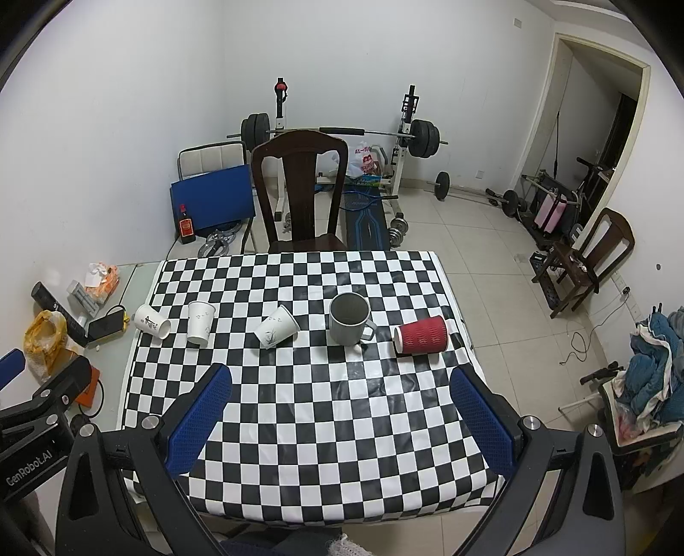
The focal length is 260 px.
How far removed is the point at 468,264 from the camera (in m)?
1.815

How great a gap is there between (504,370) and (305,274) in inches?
51.85

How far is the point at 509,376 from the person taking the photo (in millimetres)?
1257

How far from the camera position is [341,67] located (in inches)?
58.34

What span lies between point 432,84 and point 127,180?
7.267 feet

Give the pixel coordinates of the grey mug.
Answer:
(349, 319)

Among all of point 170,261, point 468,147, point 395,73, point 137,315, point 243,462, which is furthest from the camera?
point 468,147

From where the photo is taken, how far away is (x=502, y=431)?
0.066 meters

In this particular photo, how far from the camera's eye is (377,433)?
18.01 inches

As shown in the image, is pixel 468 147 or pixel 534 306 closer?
pixel 534 306

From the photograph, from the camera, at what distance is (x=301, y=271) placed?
707 millimetres

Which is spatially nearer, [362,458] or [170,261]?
[362,458]

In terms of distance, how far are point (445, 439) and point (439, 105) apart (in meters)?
2.376

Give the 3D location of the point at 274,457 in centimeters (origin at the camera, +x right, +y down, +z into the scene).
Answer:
(-12.4, 31.5, 41.5)

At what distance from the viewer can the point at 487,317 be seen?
1521 millimetres

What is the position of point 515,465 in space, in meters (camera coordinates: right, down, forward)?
(0.055, 0.055, 0.055)

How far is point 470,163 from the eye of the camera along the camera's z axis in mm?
2201

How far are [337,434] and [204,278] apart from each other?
0.534 metres
